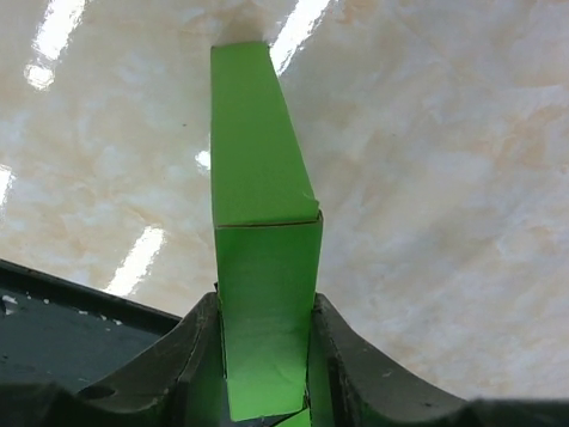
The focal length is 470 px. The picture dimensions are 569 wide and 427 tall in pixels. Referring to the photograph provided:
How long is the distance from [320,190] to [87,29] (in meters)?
0.139

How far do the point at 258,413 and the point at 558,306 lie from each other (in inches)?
12.59

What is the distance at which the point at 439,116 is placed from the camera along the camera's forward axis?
0.246m

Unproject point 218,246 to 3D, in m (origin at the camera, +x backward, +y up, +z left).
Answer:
(-0.107, -0.008, 0.015)

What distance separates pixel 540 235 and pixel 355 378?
289 millimetres

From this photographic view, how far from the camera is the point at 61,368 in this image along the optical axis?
311 millimetres

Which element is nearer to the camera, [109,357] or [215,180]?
[215,180]

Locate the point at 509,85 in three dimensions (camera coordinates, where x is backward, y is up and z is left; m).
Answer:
(-0.241, 0.064, -0.113)

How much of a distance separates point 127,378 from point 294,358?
68 millimetres

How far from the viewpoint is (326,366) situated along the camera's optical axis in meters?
0.086

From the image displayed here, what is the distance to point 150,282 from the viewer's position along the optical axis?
0.929 feet

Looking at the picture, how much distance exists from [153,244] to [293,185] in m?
0.172

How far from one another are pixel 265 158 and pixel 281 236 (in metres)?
0.026

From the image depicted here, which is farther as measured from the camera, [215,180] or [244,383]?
[244,383]

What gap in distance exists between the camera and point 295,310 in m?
0.123

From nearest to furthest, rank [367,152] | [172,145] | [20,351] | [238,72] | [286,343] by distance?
1. [286,343]
2. [238,72]
3. [172,145]
4. [367,152]
5. [20,351]

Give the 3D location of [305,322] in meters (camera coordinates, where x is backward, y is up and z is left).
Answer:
(-0.127, -0.030, -0.006)

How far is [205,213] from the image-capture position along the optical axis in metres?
0.258

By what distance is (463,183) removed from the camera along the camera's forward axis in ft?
0.908

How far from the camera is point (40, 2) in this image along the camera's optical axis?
0.181 metres

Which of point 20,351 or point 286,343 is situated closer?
point 286,343

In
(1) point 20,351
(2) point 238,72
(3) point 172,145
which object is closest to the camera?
(2) point 238,72

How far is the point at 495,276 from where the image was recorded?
13.27 inches
